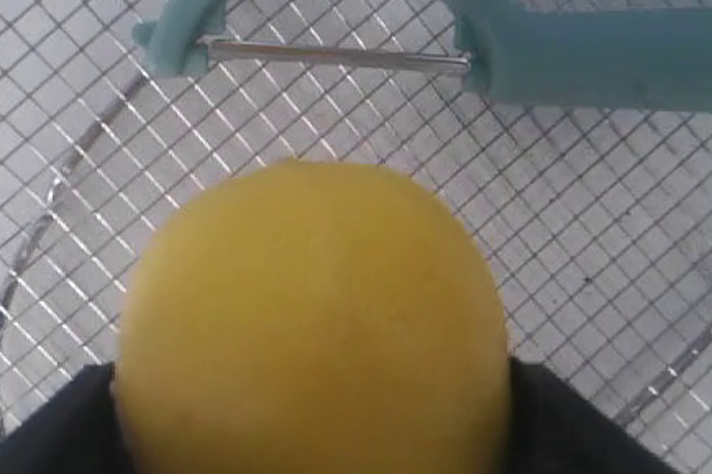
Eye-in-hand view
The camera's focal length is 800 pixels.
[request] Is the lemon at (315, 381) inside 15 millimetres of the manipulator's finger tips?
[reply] no
